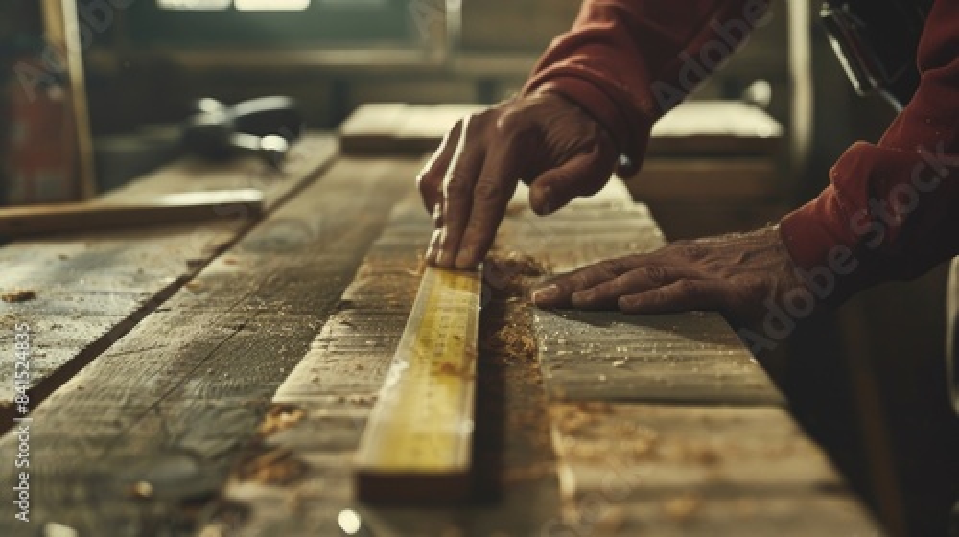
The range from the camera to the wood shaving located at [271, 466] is 848 mm.
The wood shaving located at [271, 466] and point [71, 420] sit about 146 mm from each other.
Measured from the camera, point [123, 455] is 881 mm away.
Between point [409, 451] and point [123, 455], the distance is 170 mm.
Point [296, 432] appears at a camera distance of 887 mm.
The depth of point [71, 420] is 921 mm.
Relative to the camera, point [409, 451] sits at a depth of 825 mm.
